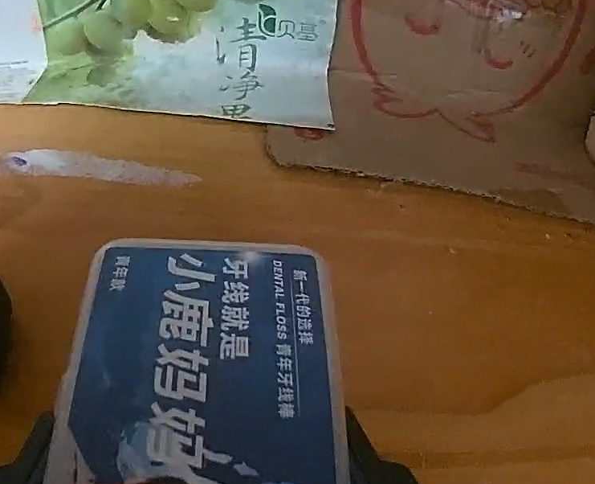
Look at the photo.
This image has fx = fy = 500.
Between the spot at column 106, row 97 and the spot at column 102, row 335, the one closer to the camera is the spot at column 102, row 335.
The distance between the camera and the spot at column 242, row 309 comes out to 4.2 inches.
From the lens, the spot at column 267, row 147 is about 8.1 inches away.
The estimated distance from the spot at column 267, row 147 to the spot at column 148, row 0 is 4.1 inches.
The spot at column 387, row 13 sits 9.1 inches from the camera.
